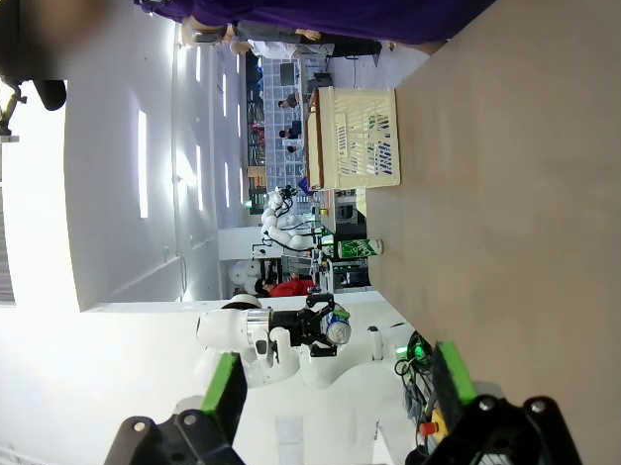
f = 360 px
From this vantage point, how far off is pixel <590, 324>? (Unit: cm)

28.7 centimetres, roughly.

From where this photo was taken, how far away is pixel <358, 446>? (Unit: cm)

I'd estimate 148.8 centimetres.

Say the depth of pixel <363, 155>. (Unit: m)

Looks like 0.833 metres.

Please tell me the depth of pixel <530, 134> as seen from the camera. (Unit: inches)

Around 15.4 inches.

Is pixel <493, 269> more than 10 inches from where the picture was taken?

yes

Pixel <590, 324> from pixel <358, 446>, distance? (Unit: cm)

Roughly 151.2 centimetres in a straight line.

